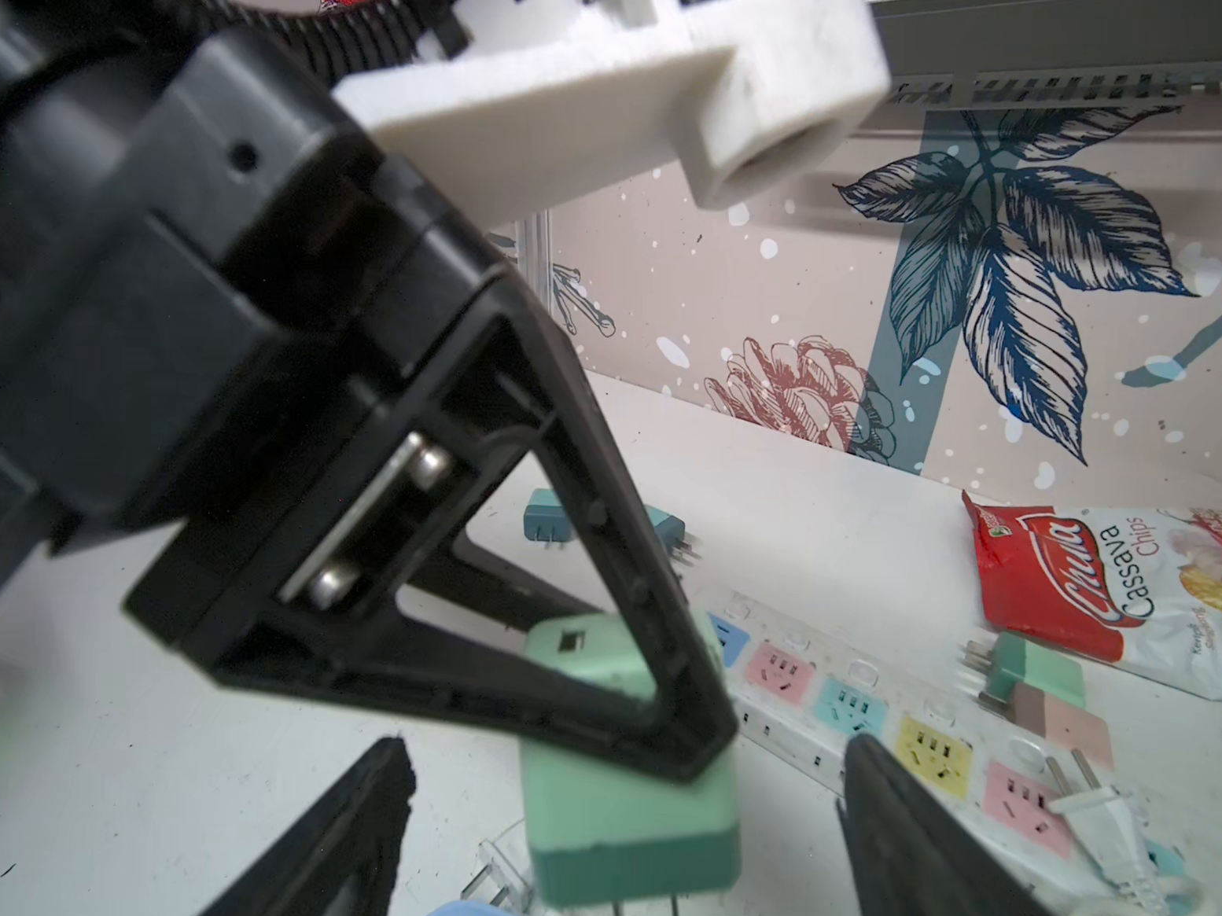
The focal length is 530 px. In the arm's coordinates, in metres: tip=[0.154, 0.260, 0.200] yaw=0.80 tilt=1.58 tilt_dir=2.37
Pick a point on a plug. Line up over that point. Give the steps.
Plug: at (626, 818)
Spot straight below the gripper: (620, 759)
Offset right in the picture ≈ 0.001 m
Offset up in the picture ≈ -0.006 m
Picture right, in the arm's axes = (cos(yaw), sin(yaw)) = (cos(0.80), sin(0.80)) = (0.697, 0.717)
Picture up, in the arm's axes = (-sin(yaw), cos(yaw)) = (-0.717, 0.697)
Move = offset right · picture right + offset up · picture up = 0.001 · (0.697, 0.717) + (-0.006) · (-0.717, 0.697) = (0.005, -0.003) m
New position = tip + move = (0.154, 0.260) + (0.005, -0.003) = (0.159, 0.257) m
Distance to move = √(0.005² + (-0.003)²) = 0.006 m
Lined up to begin with (within 0.02 m)? 0.006 < 0.02, so yes
